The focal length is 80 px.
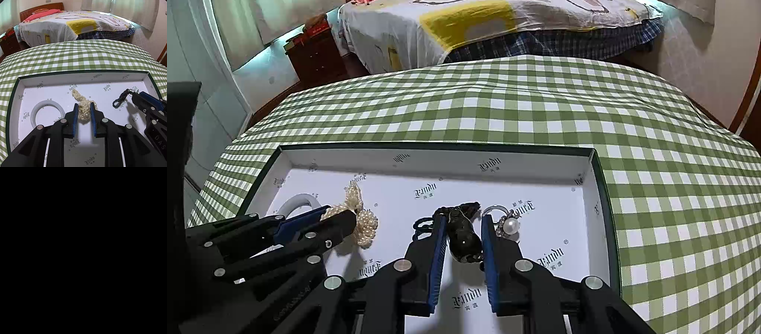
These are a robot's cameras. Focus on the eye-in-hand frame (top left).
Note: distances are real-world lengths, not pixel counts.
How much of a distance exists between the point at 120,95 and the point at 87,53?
5.87 inches

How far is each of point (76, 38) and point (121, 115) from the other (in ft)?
1.188

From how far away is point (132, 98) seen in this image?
117 millimetres

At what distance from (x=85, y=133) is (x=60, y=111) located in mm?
56

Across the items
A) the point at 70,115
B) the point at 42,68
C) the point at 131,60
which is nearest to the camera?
the point at 70,115

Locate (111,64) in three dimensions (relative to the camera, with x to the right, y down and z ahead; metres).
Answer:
(0.078, -0.055, 0.208)

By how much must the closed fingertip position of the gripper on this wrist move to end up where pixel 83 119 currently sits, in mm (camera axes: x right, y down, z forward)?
(-2, 20, -10)

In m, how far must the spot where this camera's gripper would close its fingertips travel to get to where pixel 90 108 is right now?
0.020

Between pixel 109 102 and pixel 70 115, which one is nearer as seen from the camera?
pixel 70 115

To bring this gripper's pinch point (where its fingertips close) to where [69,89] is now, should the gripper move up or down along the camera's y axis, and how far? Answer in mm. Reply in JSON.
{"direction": "up", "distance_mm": 27}

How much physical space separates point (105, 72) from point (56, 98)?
0.363 ft

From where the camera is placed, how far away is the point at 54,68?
0.194 metres

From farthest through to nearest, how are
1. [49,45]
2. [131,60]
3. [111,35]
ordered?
1. [111,35]
2. [49,45]
3. [131,60]

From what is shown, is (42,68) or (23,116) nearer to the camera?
(23,116)

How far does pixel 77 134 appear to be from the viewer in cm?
10.9

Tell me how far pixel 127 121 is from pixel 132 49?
0.368 meters

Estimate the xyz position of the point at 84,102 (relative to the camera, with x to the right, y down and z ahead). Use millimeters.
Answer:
(1, 31, 128)

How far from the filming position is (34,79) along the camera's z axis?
0.143m

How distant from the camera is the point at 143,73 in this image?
0.161 m

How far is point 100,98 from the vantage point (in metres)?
0.149

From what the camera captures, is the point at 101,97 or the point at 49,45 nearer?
the point at 101,97

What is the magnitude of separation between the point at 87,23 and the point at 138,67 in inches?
14.39

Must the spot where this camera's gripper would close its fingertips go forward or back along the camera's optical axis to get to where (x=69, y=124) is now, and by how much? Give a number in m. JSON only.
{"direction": "back", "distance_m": 0.055}

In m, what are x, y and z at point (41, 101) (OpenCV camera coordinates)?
(-0.081, 0.034, 0.132)

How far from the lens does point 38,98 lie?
0.142 m

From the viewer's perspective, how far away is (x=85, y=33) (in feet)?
1.309

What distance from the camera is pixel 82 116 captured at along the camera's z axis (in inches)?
4.69
